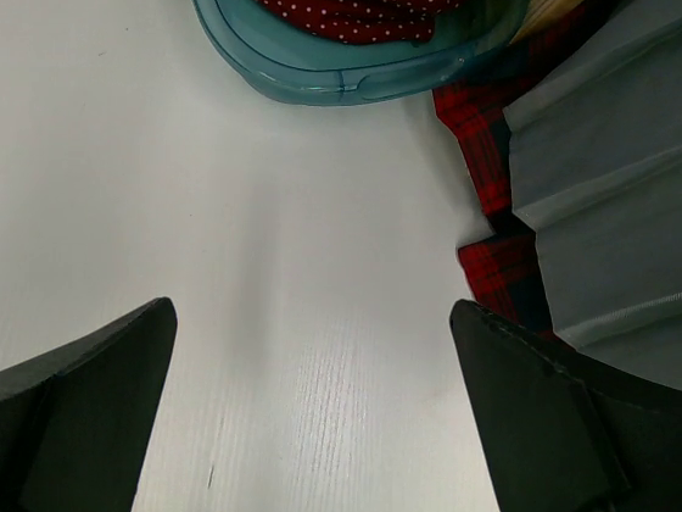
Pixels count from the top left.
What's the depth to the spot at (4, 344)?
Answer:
Approx. 30.8cm.
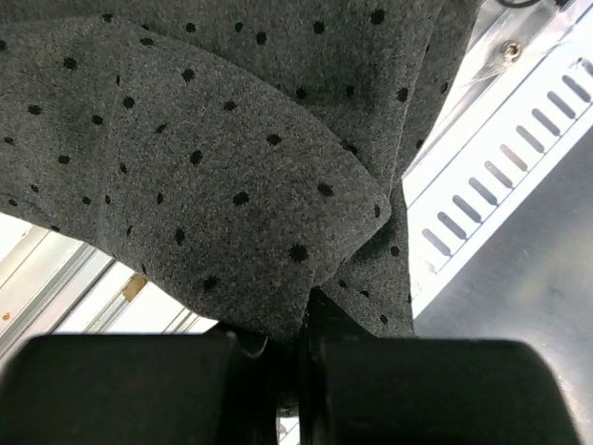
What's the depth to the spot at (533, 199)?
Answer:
Approx. 18.0cm.
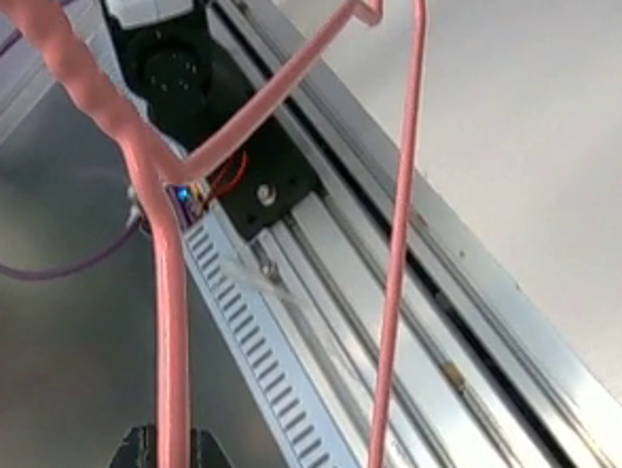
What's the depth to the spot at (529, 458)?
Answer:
Approx. 43.2cm.
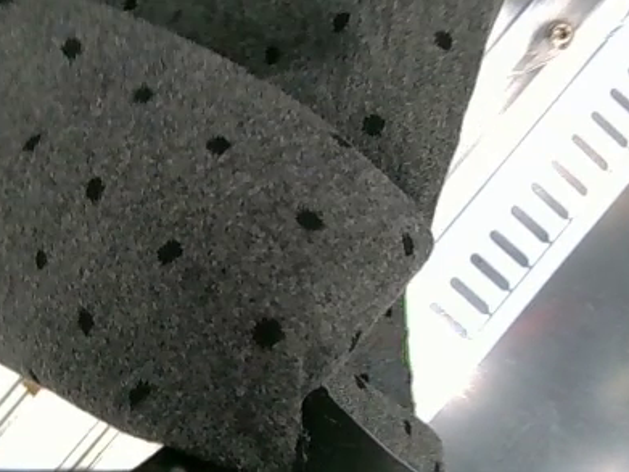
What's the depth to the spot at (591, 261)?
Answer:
Approx. 22.7cm.
